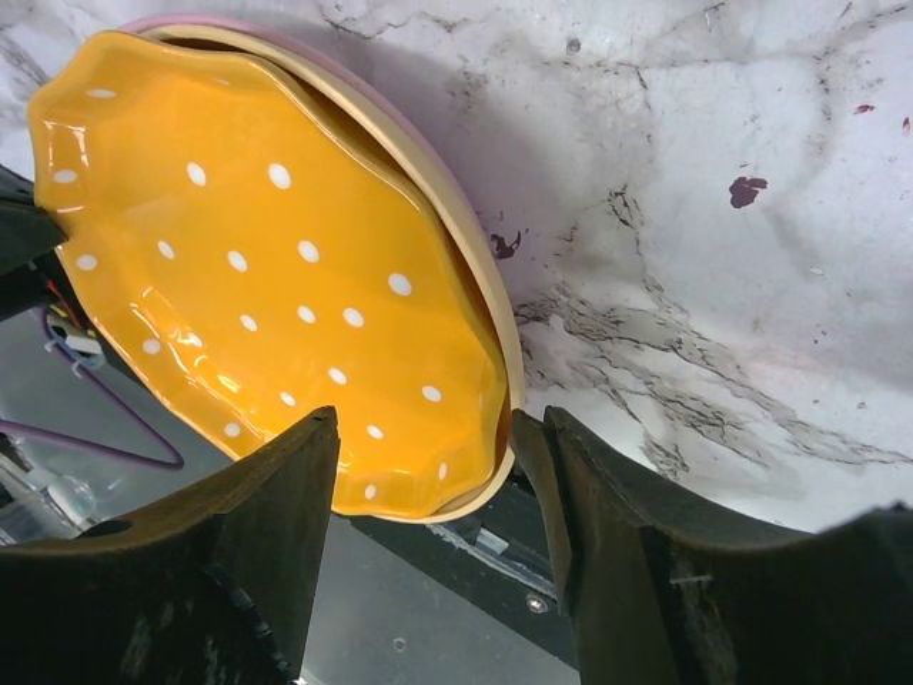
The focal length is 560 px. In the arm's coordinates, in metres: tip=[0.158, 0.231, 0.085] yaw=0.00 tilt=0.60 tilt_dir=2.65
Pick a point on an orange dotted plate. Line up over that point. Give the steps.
Orange dotted plate: at (264, 267)
Where the gripper would land: (491, 363)
Error right in the picture: about -0.099 m
Error up in the picture: about 0.007 m
Picture right, in the arm's axes = (cos(yaw), sin(yaw)) = (cos(0.00), sin(0.00)) = (1.000, 0.000)
Picture up, in the arm's axes = (-sin(yaw), cos(yaw)) = (0.000, 1.000)
Move = error right * picture right + error up * picture up = -0.099 * (1.000, 0.000) + 0.007 * (0.000, 1.000) = (-0.099, 0.007) m
Target = tip + move = (0.158, 0.231) + (-0.099, 0.007) = (0.059, 0.238) m
Length of the move = sqrt((-0.099)^2 + 0.007^2) = 0.099 m
Lined up before the move (within 0.02 m)? 0.099 >= 0.02, so no
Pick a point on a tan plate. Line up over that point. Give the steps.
Tan plate: at (458, 217)
Where the gripper would land: (491, 363)
Error right in the picture: about -0.011 m
Error up in the picture: about 0.044 m
Picture right, in the arm's axes = (cos(yaw), sin(yaw)) = (cos(0.00), sin(0.00)) = (1.000, 0.000)
Picture up, in the arm's axes = (-sin(yaw), cos(yaw)) = (0.000, 1.000)
Move = error right * picture right + error up * picture up = -0.011 * (1.000, 0.000) + 0.044 * (0.000, 1.000) = (-0.011, 0.044) m
Target = tip + move = (0.158, 0.231) + (-0.011, 0.044) = (0.147, 0.275) m
Length of the move = sqrt((-0.011)^2 + 0.044^2) = 0.045 m
Lined up before the move (within 0.02 m)? 0.045 >= 0.02, so no
